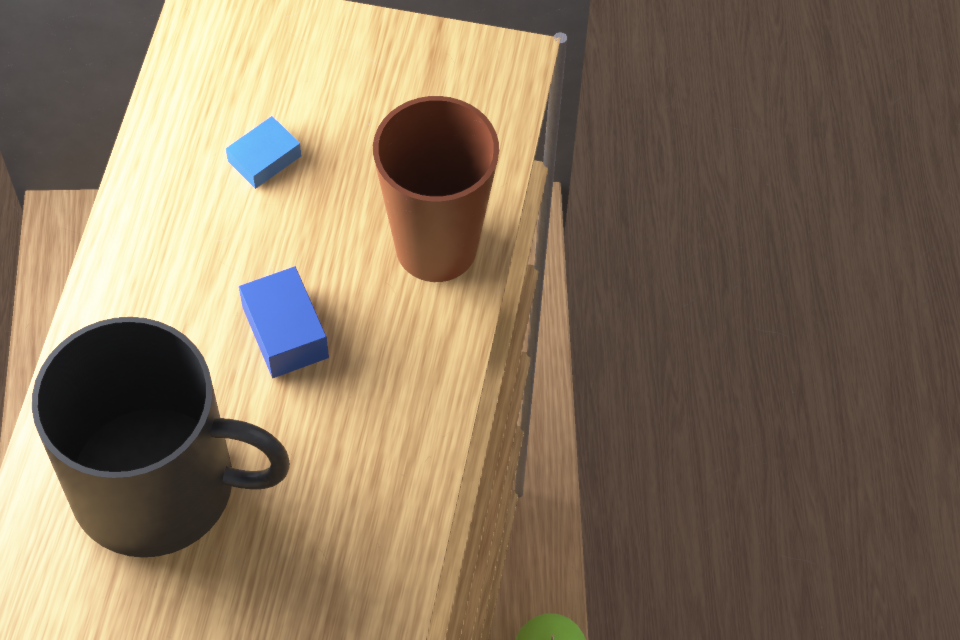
What's the range from the camera to the cup located at x=436, y=165 (m)? Just the number.

1.07

The mug located at x=137, y=421 — depth (m)? Just the number.

1.04

In the actual world, the surface at x=653, y=202 is how far from the block located at x=263, y=152 (m)? Just the number.

2.01

